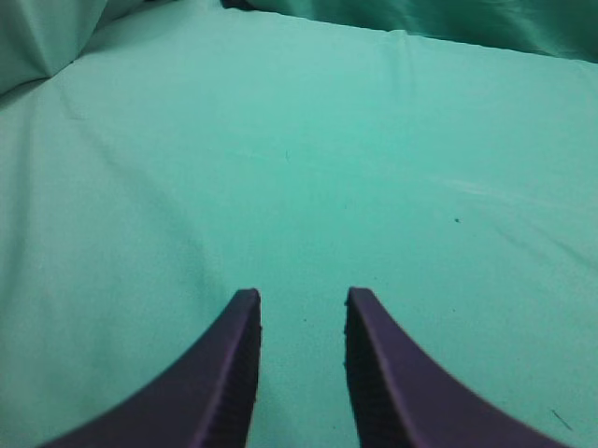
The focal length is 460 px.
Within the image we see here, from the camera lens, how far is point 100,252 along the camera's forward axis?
0.30 meters

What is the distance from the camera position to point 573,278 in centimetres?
31.2

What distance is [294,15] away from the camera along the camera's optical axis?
65.6 centimetres

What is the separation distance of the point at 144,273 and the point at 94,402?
8.3cm

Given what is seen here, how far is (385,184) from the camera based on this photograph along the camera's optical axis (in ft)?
1.23

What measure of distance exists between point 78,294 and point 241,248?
0.331ft

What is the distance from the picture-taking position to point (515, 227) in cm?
34.7

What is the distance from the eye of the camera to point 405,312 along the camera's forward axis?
279mm

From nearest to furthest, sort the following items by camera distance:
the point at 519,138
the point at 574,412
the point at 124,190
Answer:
the point at 574,412 → the point at 124,190 → the point at 519,138

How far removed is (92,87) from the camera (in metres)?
0.46

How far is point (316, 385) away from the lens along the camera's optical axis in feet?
0.79

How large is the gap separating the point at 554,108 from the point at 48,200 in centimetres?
49.6

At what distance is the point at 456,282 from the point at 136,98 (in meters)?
0.34

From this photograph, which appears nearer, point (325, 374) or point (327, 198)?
point (325, 374)

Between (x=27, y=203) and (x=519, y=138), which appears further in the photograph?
(x=519, y=138)

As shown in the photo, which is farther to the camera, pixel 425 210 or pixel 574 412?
pixel 425 210

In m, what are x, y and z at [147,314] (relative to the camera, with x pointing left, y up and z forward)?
(0.087, -0.061, 0.266)

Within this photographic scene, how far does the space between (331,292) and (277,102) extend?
0.792 ft

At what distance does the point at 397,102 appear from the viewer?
1.576 feet

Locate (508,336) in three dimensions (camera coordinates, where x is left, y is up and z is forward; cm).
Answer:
(-12.3, -7.5, 27.2)

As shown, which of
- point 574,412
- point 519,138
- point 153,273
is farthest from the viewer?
point 519,138

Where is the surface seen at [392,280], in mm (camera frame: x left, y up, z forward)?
(-61, -47, 299)

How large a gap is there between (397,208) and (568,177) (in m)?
0.17
